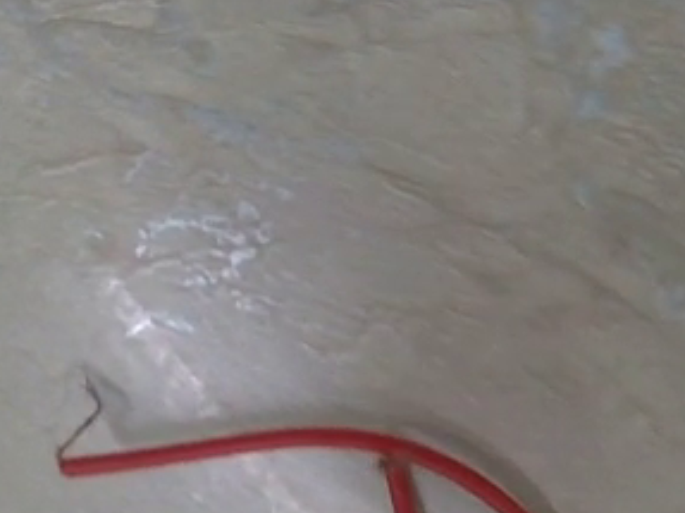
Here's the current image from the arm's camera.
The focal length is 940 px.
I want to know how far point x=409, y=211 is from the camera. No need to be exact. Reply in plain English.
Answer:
Maybe 6 inches.
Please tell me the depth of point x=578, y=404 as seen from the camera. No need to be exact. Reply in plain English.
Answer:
It's roughly 6 inches from the lens.
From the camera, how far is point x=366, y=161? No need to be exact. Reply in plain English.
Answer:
6 inches from the camera.
